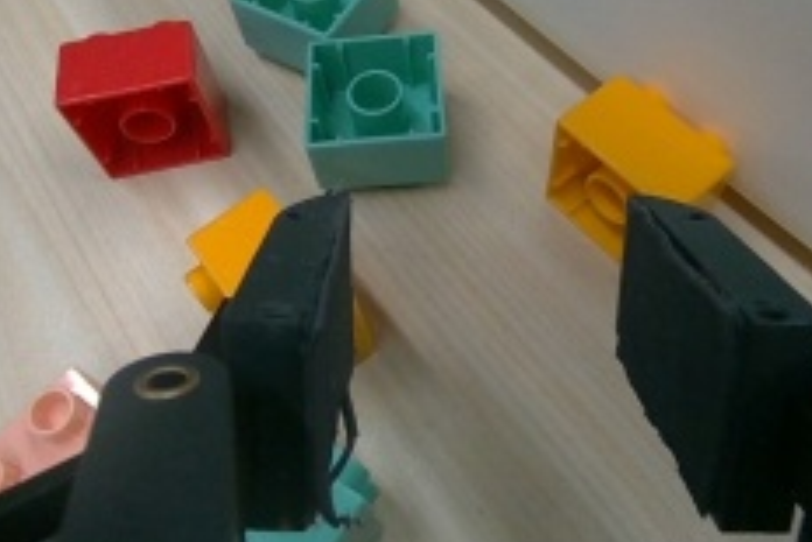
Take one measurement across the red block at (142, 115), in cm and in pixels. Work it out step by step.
True size ≈ 3.6 cm
Edges: (126, 32), (153, 170)
Size in pixels = √((153 - 126)² + (170 - 32)²) = 141 px
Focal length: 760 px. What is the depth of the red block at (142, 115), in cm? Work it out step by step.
Depth = focal length × true size / size in pixels = 760 × 3.6 / 141 = 19.4 cm
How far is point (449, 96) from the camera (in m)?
0.202
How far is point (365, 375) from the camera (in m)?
0.165
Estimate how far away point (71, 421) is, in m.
0.141
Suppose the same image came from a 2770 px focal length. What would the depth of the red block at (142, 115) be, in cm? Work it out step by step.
Depth = focal length × true size / size in pixels = 2770 × 3.6 / 141 = 70.7 cm
